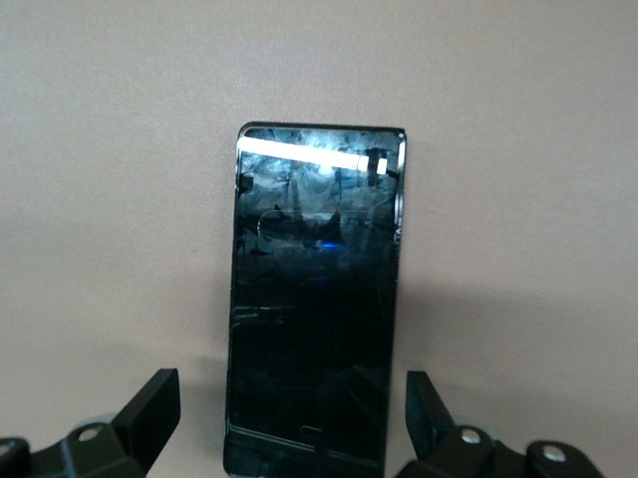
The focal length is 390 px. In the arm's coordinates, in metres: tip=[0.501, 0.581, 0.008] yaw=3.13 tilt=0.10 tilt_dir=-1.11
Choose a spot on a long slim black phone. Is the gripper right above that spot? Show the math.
Long slim black phone: pixel (320, 198)
Spot straight below the gripper: (297, 376)
Gap right in the picture ≈ 0.010 m
Gap up in the picture ≈ 0.077 m
Picture right, in the arm's axes = (cos(yaw), sin(yaw)) = (cos(3.13), sin(3.13)) = (-1.000, 0.012)
Picture up, in the arm's axes = (-sin(yaw), cos(yaw)) = (-0.012, -1.000)
Move = gap right × picture right + gap up × picture up = 0.010 × (-1.000, 0.012) + 0.077 × (-0.012, -1.000) = (-0.011, -0.077) m
Goal = tip + move = (0.501, 0.581) + (-0.011, -0.077) = (0.490, 0.504) m
Length of the move = √((-0.011)² + (-0.077)²) = 0.078 m
Lined up (within 0.02 m)? 0.078 ≥ 0.02, so no
